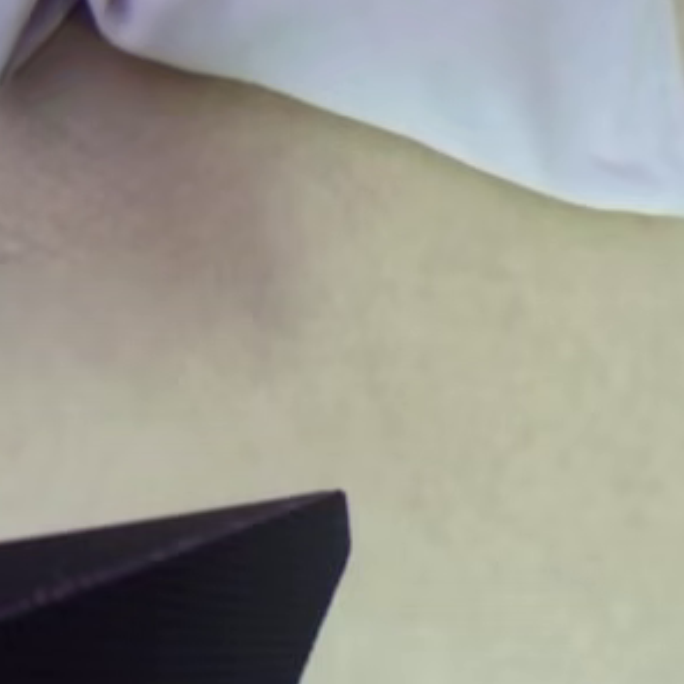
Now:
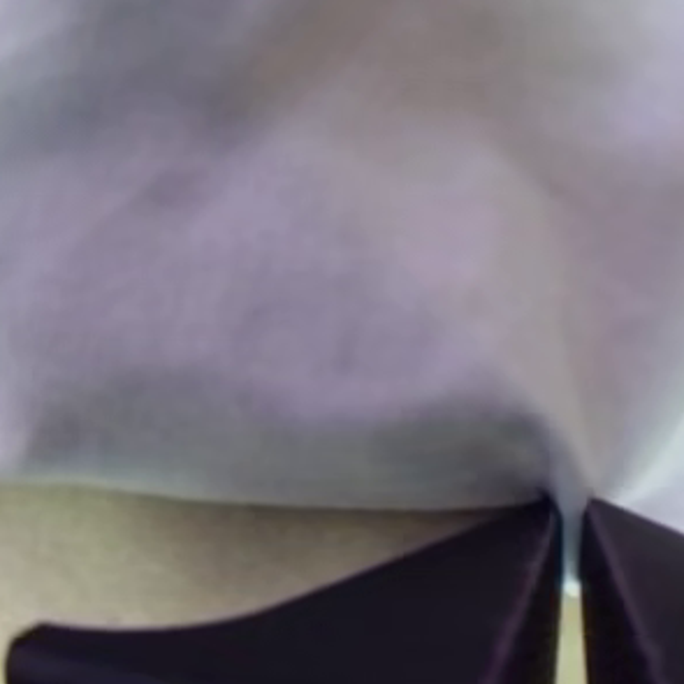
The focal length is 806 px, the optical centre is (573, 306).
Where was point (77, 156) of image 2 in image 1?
out of view
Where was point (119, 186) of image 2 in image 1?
out of view
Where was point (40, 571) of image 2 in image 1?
[331, 169]
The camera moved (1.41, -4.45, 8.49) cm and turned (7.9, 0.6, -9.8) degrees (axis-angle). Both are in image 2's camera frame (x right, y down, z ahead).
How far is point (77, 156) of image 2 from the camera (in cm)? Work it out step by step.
Match in image 1: out of view, so can't triangulate
Depth by eye ≈ 7.9 cm
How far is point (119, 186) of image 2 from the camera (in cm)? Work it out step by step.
Match in image 1: out of view, so can't triangulate
Depth by eye ≈ 8.3 cm
